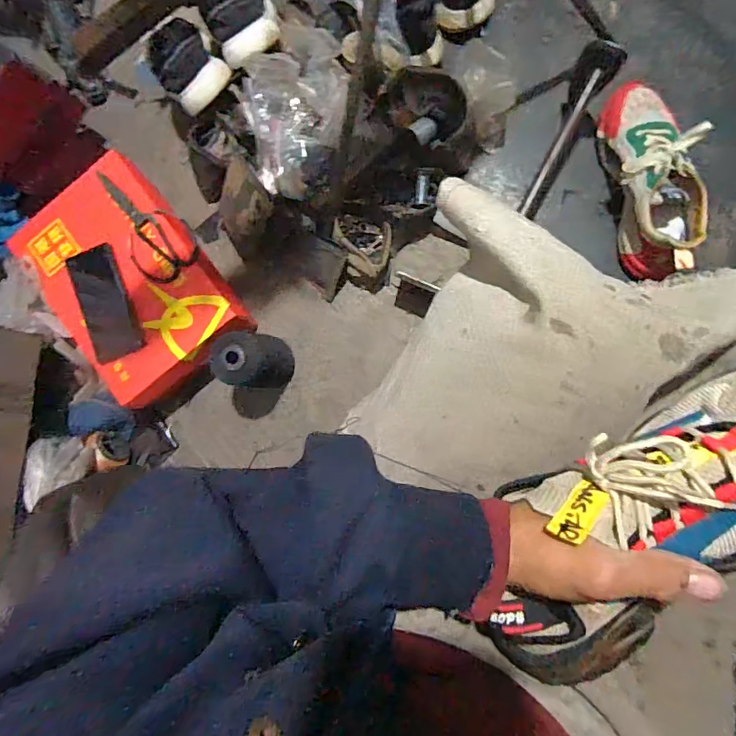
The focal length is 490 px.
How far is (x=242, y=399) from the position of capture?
793 mm

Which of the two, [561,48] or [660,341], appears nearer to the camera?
[660,341]

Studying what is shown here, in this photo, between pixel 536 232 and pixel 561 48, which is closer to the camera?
pixel 536 232

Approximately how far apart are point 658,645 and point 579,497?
15.0 centimetres

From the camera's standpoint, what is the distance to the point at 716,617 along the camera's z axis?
321 mm

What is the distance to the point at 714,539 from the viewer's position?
287 millimetres

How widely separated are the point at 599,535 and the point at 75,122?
0.913 metres

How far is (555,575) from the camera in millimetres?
265

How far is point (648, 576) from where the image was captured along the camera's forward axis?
0.859ft

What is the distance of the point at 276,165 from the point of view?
688mm

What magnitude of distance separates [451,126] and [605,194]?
0.879 feet

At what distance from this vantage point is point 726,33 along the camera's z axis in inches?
30.86

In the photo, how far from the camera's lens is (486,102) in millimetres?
728

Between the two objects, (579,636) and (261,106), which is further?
(261,106)

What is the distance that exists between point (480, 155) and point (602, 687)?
2.281 feet

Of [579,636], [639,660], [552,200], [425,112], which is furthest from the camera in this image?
[552,200]

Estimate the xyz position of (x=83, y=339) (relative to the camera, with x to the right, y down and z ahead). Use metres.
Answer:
(-0.411, -0.041, 0.707)

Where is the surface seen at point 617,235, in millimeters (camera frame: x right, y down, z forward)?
(386, -204, 755)

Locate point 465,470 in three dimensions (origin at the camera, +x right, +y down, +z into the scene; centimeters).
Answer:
(6.9, 7.3, 34.7)

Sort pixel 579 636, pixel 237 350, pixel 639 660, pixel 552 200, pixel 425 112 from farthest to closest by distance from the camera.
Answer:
pixel 552 200 → pixel 425 112 → pixel 237 350 → pixel 639 660 → pixel 579 636

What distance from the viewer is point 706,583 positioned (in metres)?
0.262

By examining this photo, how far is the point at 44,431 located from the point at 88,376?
99 mm

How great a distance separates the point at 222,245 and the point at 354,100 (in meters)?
0.305
